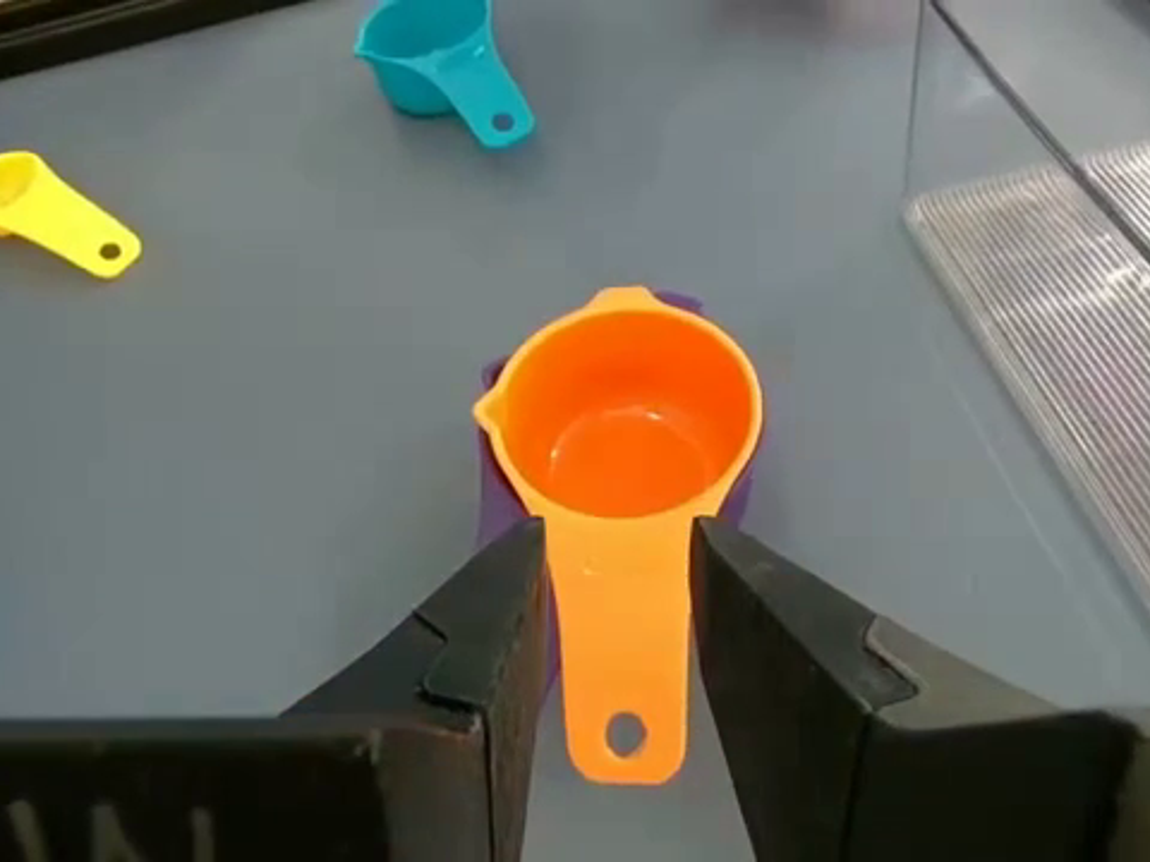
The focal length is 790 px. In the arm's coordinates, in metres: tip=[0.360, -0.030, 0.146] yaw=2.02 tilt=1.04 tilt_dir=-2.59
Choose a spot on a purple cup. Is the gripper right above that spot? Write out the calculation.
Purple cup: at (501, 499)
Where the gripper would land: (693, 810)
Gap right in the picture ~ -0.044 m
Gap up in the picture ~ 0.071 m
Picture right, in the arm's axes = (cos(yaw), sin(yaw)) = (cos(2.02), sin(2.02)) = (-0.434, 0.901)
Picture up, in the arm's axes = (-sin(yaw), cos(yaw)) = (-0.901, -0.434)
Move = gap right * picture right + gap up * picture up = -0.044 * (-0.434, 0.901) + 0.071 * (-0.901, -0.434) = (-0.045, -0.070) m
New position = tip + move = (0.360, -0.030) + (-0.045, -0.070) = (0.315, -0.100) m
Distance to move = sqrt((-0.045)**2 + (-0.070)**2) = 0.083 m
Lined up (within 0.02 m)? 0.083 >= 0.02, so no
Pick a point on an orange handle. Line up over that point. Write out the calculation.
Orange handle: at (619, 683)
Where the gripper would land: (693, 810)
Gap right in the picture ~ -0.012 m
Gap up in the picture ~ 0.016 m
Picture right, in the arm's axes = (cos(yaw), sin(yaw)) = (cos(2.02), sin(2.02)) = (-0.434, 0.901)
Picture up, in the arm's axes = (-sin(yaw), cos(yaw)) = (-0.901, -0.434)
Move = gap right * picture right + gap up * picture up = -0.012 * (-0.434, 0.901) + 0.016 * (-0.901, -0.434) = (-0.009, -0.018) m
New position = tip + move = (0.360, -0.030) + (-0.009, -0.018) = (0.351, -0.048) m
Distance to move = sqrt((-0.009)**2 + (-0.018)**2) = 0.02012 m
Lined up to begin with (within 0.02 m)? 0.02012 >= 0.02, so no
